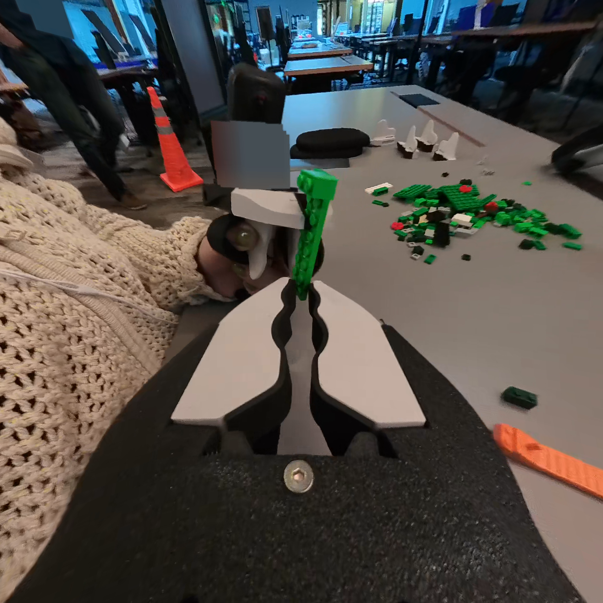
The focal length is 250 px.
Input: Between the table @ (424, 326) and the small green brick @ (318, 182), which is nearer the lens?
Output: small green brick
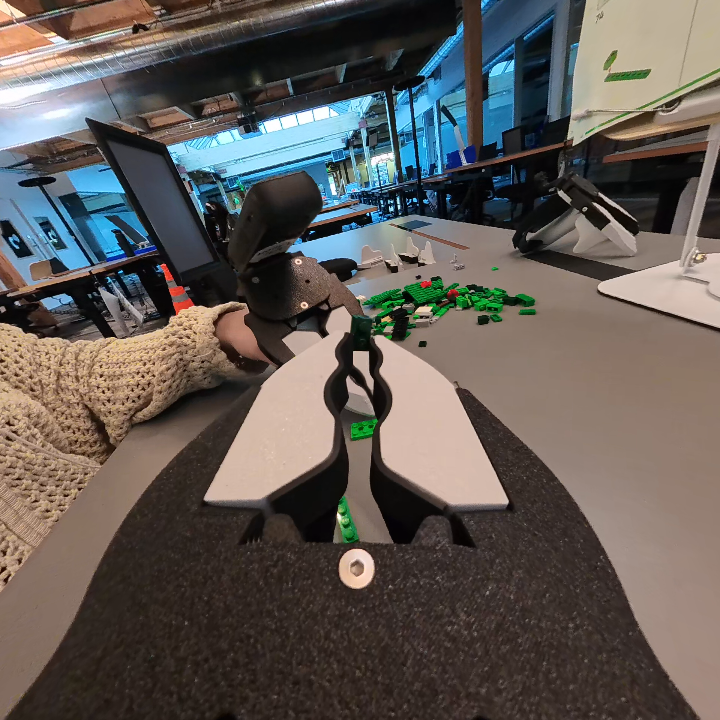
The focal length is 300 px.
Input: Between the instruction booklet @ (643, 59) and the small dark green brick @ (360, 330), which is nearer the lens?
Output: small dark green brick
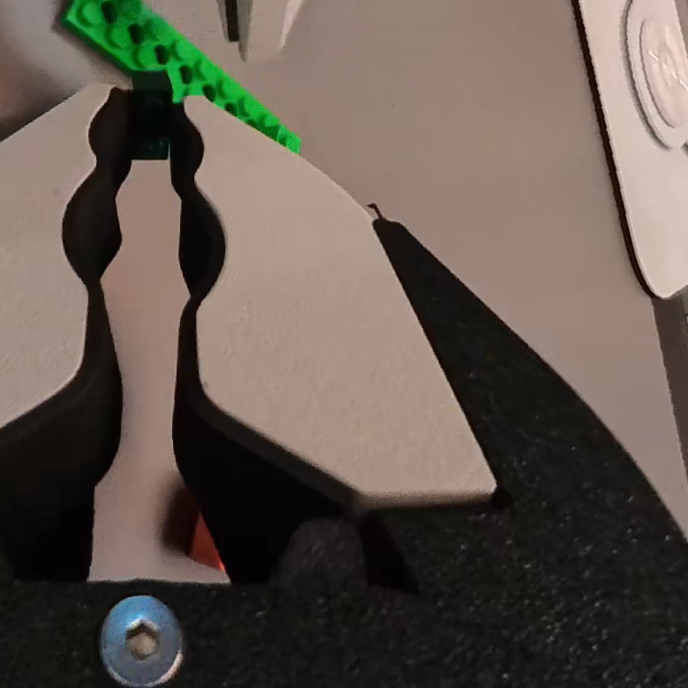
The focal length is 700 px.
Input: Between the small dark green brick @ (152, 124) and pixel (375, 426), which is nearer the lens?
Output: pixel (375, 426)
